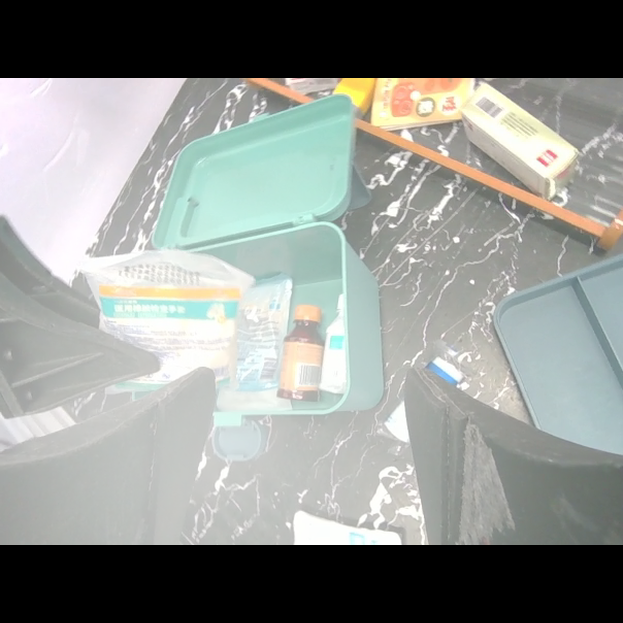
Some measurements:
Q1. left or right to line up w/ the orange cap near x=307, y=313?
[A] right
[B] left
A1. B

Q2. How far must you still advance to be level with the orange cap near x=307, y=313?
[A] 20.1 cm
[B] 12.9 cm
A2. A

